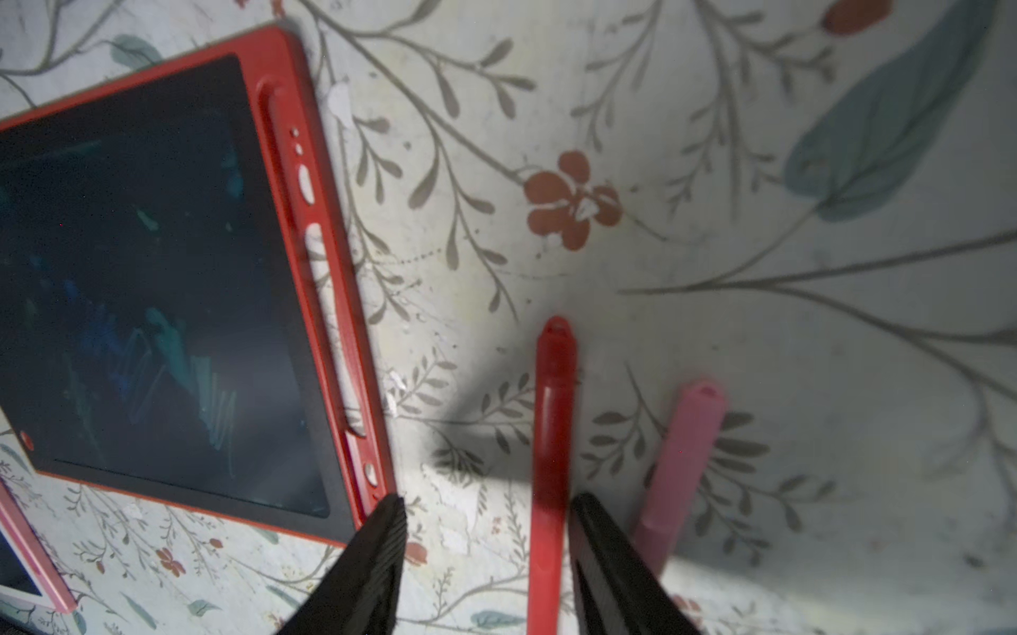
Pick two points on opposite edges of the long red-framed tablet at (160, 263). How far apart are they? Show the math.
Physical size ≈ 14.4 cm
Endpoints: (120, 78), (214, 513)
Size in the image = sqrt((214 - 120)^2 + (513 - 78)^2) = 445 px
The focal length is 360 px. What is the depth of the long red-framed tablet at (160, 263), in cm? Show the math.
Depth = focal length * physical size / size in the image = 360 * 14.4 / 445 = 11.6 cm
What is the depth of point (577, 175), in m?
0.072
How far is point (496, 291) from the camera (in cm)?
8.4
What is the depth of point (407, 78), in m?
0.076
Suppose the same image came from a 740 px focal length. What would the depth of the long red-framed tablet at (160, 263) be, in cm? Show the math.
Depth = focal length * physical size / size in the image = 740 * 14.4 / 445 = 23.9 cm
